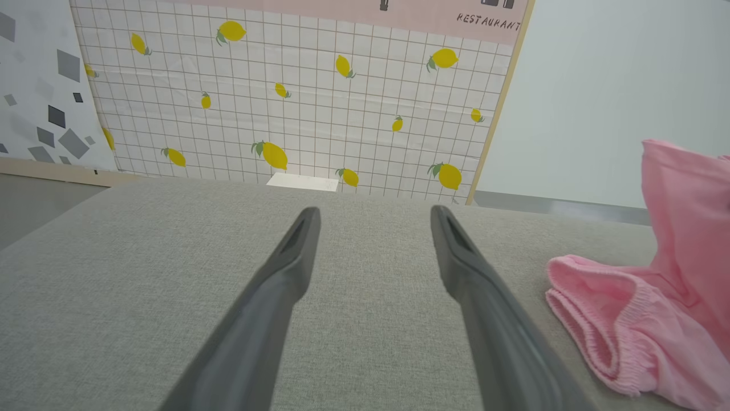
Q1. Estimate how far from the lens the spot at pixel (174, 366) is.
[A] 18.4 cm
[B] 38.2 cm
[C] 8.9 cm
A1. [A]

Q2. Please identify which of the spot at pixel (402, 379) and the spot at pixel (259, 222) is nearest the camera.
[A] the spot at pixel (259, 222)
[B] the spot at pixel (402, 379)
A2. [B]

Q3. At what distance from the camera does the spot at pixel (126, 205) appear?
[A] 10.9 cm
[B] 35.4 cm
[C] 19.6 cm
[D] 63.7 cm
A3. [B]

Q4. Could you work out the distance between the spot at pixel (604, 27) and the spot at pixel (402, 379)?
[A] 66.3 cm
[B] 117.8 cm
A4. [B]

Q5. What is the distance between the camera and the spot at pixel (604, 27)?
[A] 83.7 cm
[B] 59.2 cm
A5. [A]

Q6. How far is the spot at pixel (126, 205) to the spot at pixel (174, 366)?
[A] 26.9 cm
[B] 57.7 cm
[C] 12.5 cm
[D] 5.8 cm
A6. [A]

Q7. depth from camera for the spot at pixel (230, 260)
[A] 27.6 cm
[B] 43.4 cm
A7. [A]

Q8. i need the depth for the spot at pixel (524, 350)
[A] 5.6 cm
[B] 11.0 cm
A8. [A]

